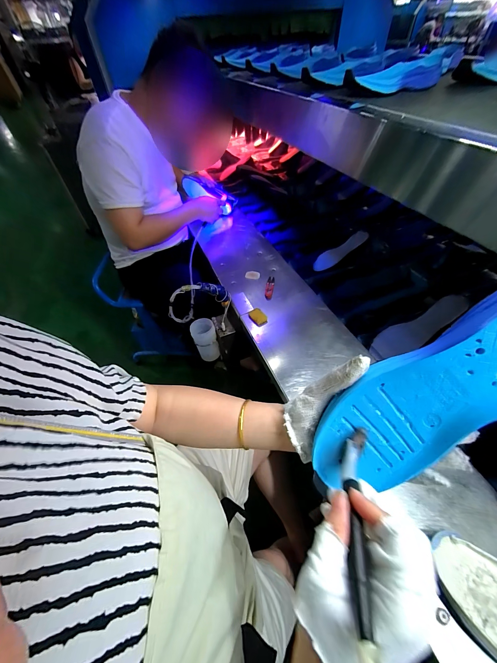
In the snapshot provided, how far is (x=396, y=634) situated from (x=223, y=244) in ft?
3.329

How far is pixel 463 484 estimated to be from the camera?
0.443m

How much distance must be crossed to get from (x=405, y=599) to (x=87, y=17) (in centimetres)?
182.6

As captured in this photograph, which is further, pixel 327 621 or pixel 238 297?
pixel 238 297

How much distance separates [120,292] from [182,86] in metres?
0.777

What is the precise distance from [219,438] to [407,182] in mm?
450

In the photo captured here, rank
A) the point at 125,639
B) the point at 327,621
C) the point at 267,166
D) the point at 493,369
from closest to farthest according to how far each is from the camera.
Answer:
the point at 125,639, the point at 327,621, the point at 493,369, the point at 267,166

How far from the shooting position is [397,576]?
16.2 cm

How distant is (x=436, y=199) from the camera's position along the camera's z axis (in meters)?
0.358

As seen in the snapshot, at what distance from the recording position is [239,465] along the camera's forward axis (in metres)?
0.583

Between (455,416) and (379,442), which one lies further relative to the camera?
(379,442)

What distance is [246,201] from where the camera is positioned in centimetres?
132.4

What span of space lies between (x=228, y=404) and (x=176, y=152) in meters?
1.001

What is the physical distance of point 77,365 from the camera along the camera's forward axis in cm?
23.4

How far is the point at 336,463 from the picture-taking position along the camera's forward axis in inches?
10.79

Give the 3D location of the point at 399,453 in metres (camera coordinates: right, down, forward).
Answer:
(0.150, 0.122, 0.256)

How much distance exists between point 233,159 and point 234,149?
318 mm

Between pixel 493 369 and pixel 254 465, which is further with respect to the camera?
pixel 254 465

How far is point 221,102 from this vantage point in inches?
34.05

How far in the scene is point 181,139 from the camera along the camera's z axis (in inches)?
36.76

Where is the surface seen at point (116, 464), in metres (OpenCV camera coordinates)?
(-0.093, 0.093, 0.180)

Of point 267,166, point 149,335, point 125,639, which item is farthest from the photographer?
point 267,166

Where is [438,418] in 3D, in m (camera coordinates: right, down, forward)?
(0.177, 0.081, 0.240)
